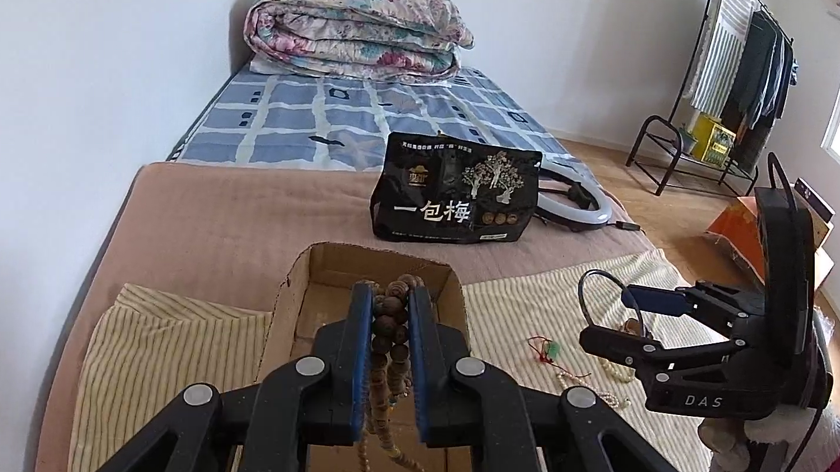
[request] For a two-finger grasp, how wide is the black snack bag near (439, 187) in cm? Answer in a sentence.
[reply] I'd say 14.6 cm.
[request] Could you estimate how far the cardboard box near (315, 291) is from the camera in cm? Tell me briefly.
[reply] 39.7 cm, roughly.
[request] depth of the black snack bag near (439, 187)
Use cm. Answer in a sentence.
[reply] It's about 48.2 cm away.
